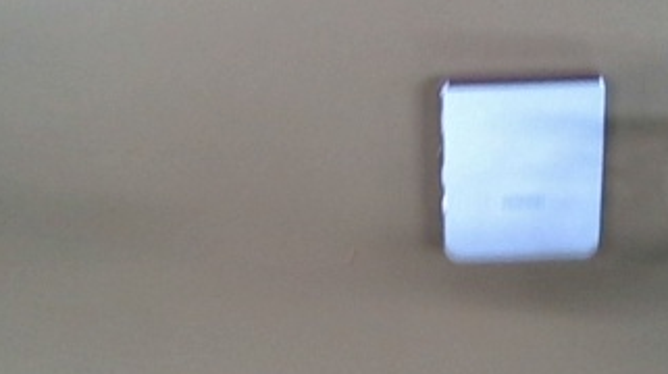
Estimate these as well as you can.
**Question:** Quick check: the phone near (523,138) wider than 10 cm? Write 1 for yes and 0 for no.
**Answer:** 0

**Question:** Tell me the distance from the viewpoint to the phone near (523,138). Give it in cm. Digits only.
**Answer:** 37.4

